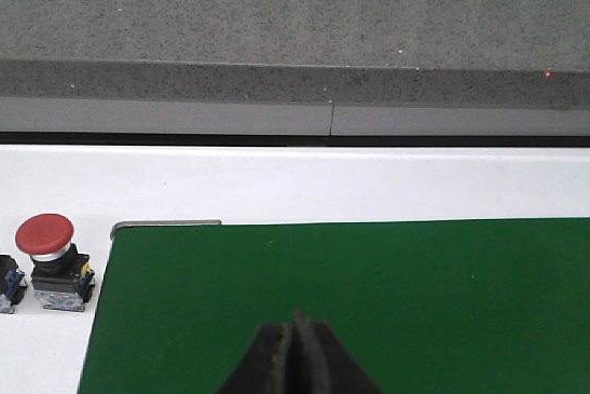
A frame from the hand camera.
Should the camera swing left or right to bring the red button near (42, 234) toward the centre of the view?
left
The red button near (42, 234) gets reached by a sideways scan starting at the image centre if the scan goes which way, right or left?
left
